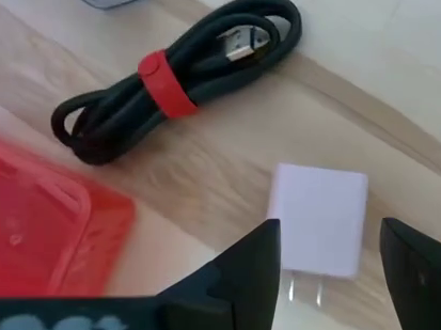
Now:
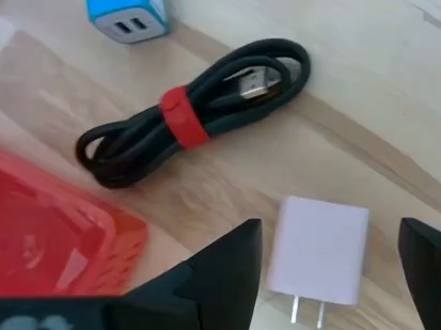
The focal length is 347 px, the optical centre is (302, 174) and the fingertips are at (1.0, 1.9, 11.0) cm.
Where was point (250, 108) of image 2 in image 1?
[236, 71]
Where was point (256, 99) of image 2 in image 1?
[243, 61]
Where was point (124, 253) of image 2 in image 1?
[110, 231]
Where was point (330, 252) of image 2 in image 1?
[327, 222]
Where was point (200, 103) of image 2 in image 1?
[181, 67]
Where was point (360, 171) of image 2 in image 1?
[356, 135]
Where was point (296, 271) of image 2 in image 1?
[294, 246]
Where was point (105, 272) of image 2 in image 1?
[88, 252]
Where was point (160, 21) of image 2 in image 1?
out of view
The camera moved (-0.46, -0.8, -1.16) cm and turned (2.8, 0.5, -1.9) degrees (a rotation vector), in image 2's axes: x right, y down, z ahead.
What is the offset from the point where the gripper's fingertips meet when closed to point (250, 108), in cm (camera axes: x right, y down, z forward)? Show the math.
In image 1: (236, 71)
Lens distortion: small
Corrected for the turn = (236, 71) rotated by (-2.8, -0.5, 1.9) degrees = (237, 87)
Shift in y = 87 - 108 = -21 px
Pixels from centre = 87 - 174 = -87 px
Depth = (focal length * move down - pixels from centre * move ahead) / shift = (347 * (-0.8) - (-87) * (-1.16)) / (-21) = (-277.6 - 100.92) / (-21) = -378.52 / (-21) = 18.0 cm
Right of the camera = (x - centre x) * depth / focal length = (250 - 302) * 18.0 / 347 = -2.7 cm
Down from the camera = (y - centre y) * depth / focal length = (108 - 174) * 18.0 / 347 = -3.4 cm
From the fingertips = (right, down, depth) - fingertips = (-2.7, -3.4, 18.0) - (1.0, 1.9, 11.0) = (-3.7, -5.3, 7.0) cm
Would closing now pinch that exact spot? no
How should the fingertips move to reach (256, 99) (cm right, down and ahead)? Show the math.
In image 1: (243, 61)
Lens distortion: small
Corrected for the turn = (243, 61) rotated by (-2.8, -0.5, 1.9) degrees = (244, 77)
Shift in y = 77 - 99 = -22 px
Pixels from centre = 77 - 174 = -97 px
Depth = (focal length * move down - pixels from centre * move ahead) / shift = (347 * (-0.8) - (-97) * (-1.16)) / (-22) = (-277.6 - 112.52) / (-22) = -390.12 / (-22) = 17.7 cm
Right of the camera = (x - centre x) * depth / focal length = (256 - 302) * 17.7 / 347 = -2.3 cm
Down from the camera = (y - centre y) * depth / focal length = (99 - 174) * 17.7 / 347 = -3.8 cm
From the fingertips = (right, down, depth) - fingertips = (-2.3, -3.8, 17.7) - (1.0, 1.9, 11.0) = (-3.3, -5.7, 6.7) cm
Would closing now pinch that exact spot? no
